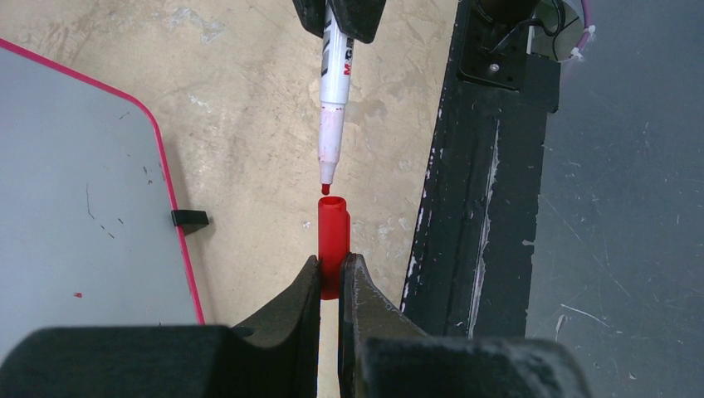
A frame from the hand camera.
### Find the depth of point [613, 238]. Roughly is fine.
34 cm

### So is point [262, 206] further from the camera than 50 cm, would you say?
no

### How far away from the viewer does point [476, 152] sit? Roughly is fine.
35 cm

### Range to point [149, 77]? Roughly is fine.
34 cm

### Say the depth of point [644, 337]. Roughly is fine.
32 cm

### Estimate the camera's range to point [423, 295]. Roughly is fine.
31 cm

